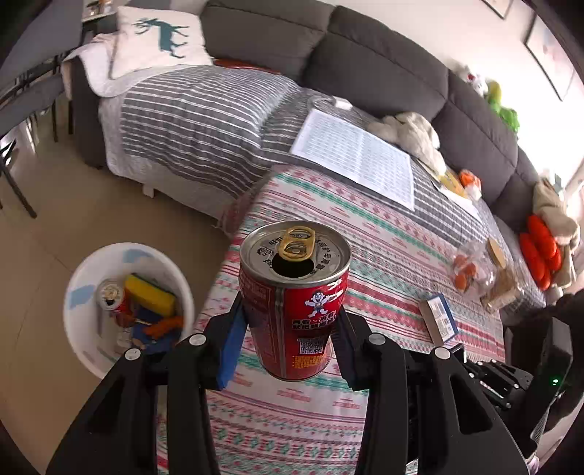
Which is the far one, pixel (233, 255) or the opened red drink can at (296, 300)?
pixel (233, 255)

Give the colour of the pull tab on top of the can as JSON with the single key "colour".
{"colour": "gold"}

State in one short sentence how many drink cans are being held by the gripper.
The gripper is holding one drink can.

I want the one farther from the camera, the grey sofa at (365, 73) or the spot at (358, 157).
The grey sofa is farther.

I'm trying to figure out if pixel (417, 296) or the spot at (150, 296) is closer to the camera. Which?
I'd say the spot at (150, 296).

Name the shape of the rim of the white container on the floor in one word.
Round

